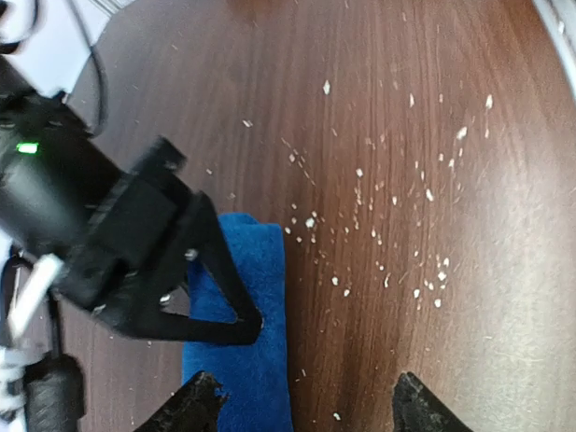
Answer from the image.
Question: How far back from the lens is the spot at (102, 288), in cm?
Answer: 8.8 centimetres

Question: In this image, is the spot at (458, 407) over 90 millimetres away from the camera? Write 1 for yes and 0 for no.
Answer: 1

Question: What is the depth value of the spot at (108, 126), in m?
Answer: 0.352 metres

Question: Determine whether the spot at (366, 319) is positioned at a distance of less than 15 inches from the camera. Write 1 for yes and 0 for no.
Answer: 1

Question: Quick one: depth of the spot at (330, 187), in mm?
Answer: 199 millimetres

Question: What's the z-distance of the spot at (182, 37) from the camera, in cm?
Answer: 33.8 centimetres

